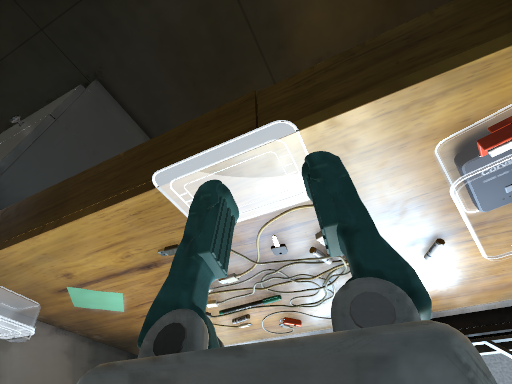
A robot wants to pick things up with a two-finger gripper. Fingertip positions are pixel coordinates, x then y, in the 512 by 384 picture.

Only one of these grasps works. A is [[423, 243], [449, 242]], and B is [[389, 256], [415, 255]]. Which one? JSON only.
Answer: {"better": "A", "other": "misses"}

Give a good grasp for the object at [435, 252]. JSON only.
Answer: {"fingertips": [[419, 262], [449, 231]]}

